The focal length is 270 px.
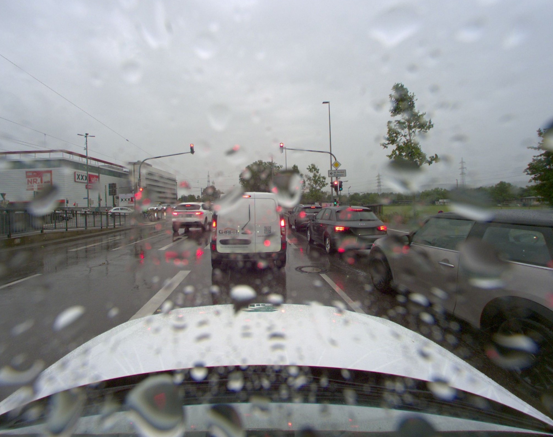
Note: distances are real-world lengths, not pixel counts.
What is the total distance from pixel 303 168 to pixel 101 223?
16185 millimetres

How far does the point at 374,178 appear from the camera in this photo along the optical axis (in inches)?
898

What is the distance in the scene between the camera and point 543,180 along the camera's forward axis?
3374 centimetres

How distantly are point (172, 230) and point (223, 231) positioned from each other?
938cm

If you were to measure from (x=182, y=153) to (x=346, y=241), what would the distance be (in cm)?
1880

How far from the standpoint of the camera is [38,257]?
9.68 meters

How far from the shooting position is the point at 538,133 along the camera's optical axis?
33.0 m

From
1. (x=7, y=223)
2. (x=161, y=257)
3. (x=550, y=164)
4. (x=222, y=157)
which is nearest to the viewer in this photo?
(x=222, y=157)

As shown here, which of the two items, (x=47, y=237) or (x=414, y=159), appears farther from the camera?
(x=414, y=159)

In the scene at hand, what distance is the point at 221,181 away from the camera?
5767 millimetres

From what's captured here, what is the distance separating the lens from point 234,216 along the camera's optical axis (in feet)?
19.2

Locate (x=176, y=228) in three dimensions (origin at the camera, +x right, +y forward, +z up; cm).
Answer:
(-543, 1401, -53)

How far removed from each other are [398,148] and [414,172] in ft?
5.92

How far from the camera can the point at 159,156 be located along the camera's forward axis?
22037 mm

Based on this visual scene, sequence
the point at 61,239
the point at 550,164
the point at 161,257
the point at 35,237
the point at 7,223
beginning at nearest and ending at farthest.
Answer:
the point at 7,223 → the point at 35,237 → the point at 61,239 → the point at 161,257 → the point at 550,164

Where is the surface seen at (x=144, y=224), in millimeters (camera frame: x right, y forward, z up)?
(-10425, 20259, -462)

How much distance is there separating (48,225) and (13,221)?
1.65 m

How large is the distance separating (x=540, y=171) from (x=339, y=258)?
1489 inches

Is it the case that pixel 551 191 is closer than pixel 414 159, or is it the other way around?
pixel 414 159

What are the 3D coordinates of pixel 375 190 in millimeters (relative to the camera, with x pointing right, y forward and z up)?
(8052, 22910, 2336)

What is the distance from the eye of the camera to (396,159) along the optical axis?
17.2 metres

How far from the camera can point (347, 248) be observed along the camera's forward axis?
7429 mm

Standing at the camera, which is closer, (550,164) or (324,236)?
(324,236)
